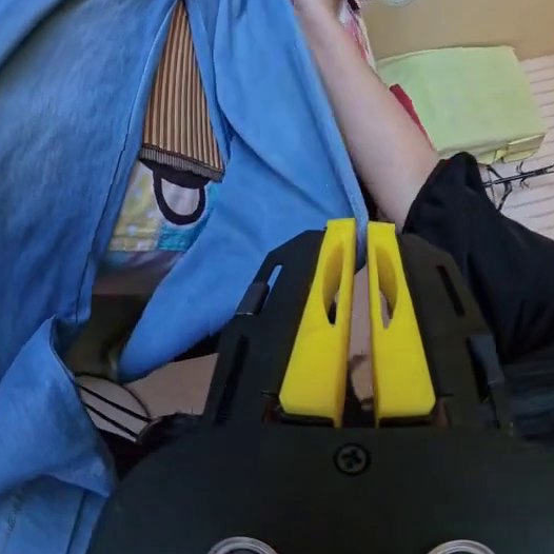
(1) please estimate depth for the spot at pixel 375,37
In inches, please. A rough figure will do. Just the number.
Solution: 73
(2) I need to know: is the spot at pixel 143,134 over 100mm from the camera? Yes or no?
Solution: Yes.
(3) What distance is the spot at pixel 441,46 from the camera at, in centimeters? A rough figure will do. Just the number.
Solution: 188
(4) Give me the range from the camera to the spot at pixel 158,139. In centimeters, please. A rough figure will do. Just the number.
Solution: 31
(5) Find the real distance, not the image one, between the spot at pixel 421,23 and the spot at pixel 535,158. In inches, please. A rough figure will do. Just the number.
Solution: 66
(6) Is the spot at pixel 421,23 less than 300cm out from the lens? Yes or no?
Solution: Yes.
